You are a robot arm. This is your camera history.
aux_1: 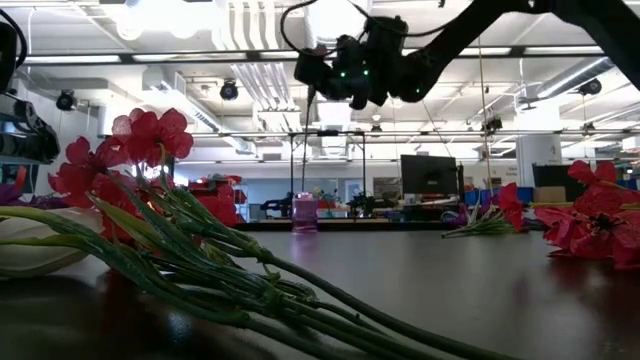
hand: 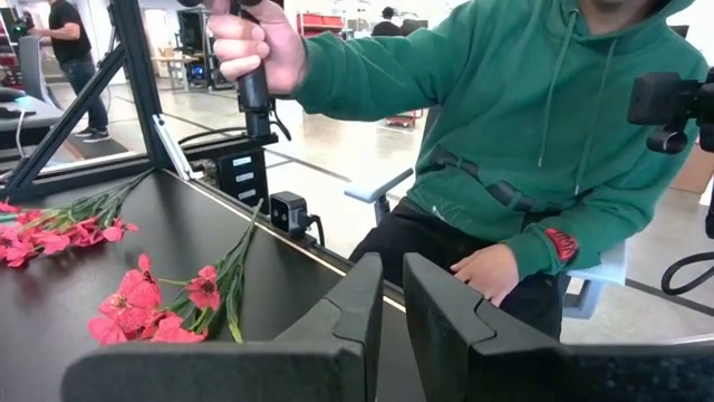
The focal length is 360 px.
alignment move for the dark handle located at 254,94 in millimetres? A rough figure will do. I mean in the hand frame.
The move is 110 millimetres to the left and 37 millimetres up.
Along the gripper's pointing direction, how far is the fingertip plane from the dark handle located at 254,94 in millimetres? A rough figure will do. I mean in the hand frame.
About 255 millimetres, forward only.
